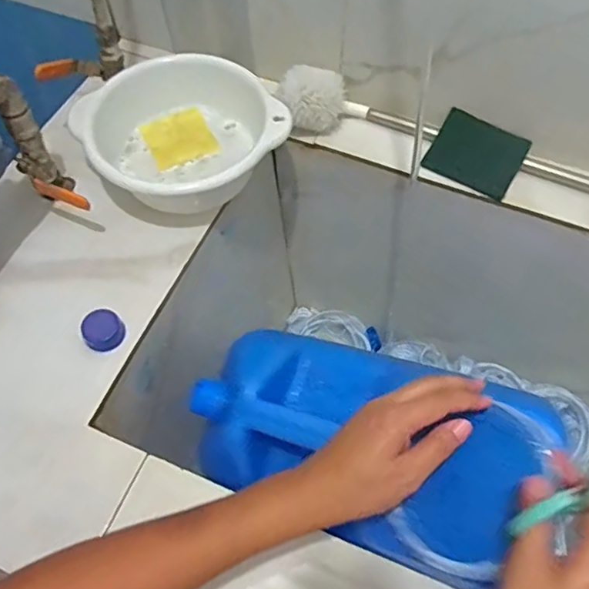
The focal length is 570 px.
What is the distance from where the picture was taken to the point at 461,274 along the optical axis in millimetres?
849

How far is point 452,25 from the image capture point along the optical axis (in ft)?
1.973

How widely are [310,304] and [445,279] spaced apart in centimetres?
24.5

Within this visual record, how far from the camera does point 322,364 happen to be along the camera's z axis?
54.7cm

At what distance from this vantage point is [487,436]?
408 mm

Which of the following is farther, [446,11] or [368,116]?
[368,116]

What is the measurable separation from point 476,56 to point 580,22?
10.3 cm

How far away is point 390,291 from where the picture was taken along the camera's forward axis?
925 mm

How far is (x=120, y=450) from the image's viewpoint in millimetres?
511

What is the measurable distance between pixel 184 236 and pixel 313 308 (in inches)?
15.88

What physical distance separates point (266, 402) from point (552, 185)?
42.5 cm

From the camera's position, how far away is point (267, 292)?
0.951m

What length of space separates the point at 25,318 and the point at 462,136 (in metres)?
0.523

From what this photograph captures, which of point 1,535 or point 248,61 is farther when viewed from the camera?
point 248,61

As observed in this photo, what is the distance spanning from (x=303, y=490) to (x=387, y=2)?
0.505 meters

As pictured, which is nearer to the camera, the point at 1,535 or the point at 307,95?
the point at 1,535

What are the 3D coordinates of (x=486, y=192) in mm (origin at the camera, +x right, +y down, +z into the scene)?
(224, -118, 660)

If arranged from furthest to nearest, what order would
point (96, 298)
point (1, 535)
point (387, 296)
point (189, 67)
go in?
point (387, 296), point (189, 67), point (96, 298), point (1, 535)

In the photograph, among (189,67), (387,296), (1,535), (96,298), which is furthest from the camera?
(387,296)

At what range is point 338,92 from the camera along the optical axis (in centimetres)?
67.4

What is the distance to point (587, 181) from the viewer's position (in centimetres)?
65.3

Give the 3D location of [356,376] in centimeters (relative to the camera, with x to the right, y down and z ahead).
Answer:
(6.1, 8.1, 55.5)

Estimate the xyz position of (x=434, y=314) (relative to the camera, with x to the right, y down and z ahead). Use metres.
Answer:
(0.229, 0.033, 0.923)
